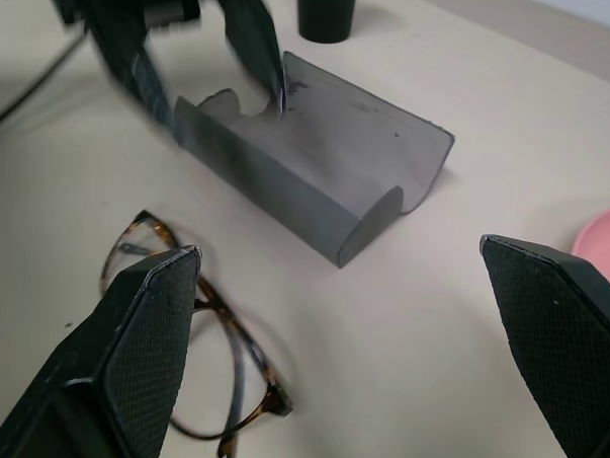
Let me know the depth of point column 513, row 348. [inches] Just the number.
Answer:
3.4
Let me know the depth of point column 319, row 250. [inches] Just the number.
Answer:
8.7
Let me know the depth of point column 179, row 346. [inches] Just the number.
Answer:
3.3
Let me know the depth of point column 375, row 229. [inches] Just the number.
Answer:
8.9
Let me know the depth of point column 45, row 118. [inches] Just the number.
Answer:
11.3
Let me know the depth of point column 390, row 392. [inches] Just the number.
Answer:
6.6
